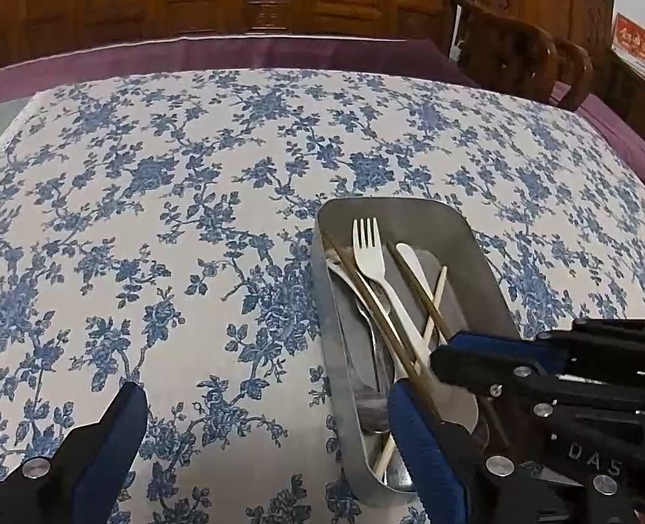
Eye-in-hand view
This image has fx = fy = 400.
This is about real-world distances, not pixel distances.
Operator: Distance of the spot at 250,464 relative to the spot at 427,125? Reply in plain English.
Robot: Approximately 46.8 cm.
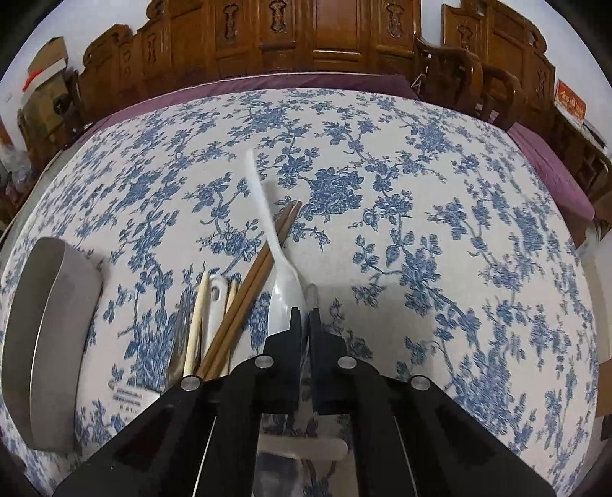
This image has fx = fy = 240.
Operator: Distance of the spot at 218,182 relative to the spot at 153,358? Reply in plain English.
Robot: Approximately 17.0 cm.
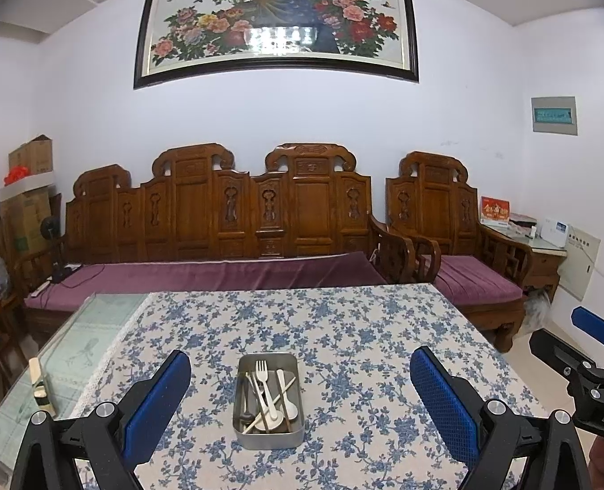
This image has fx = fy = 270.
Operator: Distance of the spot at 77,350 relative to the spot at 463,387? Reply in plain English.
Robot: Approximately 89.4 cm.
